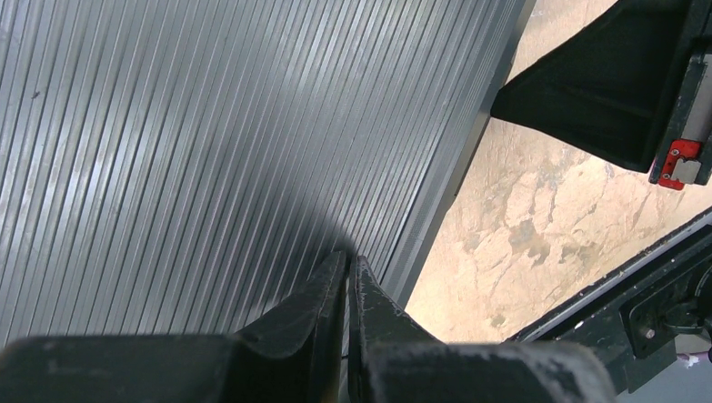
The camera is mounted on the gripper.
Q1. Looking at this photo, what's the depth of point (118, 390)?
A1. 0.031 metres

Q2. If you stretched a string from point (325, 48) straight to point (582, 43), how long would it be?
A2. 0.105 metres

Q3. I need to know if point (129, 285) is closer than 0.062 metres to the camera.
A3. no

Q4. Distance from camera to point (582, 43): does it exceed 0.08 metres?
A4. yes

Q5. How far does point (566, 14) sit from point (129, 285)?
A5. 0.297 metres

